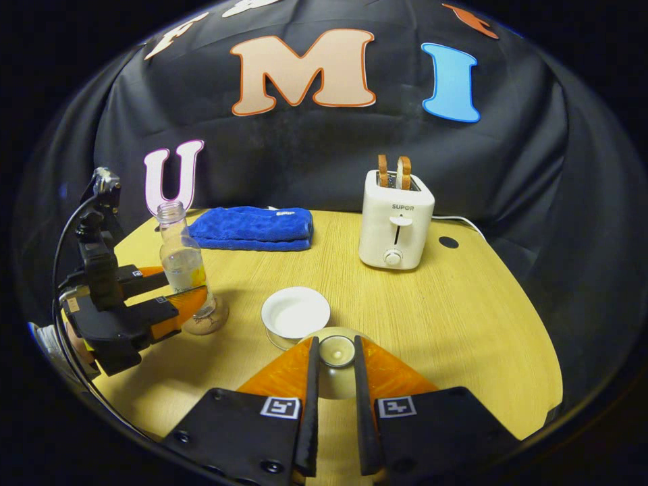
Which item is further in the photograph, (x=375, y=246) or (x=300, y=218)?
(x=300, y=218)

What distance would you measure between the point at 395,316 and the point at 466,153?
0.503 m

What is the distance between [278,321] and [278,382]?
17.8cm

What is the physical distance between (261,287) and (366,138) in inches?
18.95

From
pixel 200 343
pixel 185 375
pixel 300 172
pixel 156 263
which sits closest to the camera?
pixel 185 375

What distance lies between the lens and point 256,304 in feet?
1.123

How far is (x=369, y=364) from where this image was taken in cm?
10.2

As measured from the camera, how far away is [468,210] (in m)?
0.528

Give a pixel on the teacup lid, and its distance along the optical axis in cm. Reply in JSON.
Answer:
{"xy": [336, 352], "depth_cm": 12.5}

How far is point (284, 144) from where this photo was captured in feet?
1.777

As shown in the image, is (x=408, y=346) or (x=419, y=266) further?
(x=419, y=266)

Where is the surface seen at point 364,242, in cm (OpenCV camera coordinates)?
(7.7, -0.1, 40.8)

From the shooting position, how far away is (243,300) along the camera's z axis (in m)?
0.349

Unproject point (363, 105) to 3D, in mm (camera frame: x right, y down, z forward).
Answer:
(94, -402, 445)

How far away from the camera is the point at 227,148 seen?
555 millimetres

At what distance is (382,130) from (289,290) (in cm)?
49.2

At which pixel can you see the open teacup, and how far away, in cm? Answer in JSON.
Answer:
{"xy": [295, 312], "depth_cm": 26.6}

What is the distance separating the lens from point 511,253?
0.529 meters

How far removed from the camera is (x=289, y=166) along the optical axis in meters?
0.584
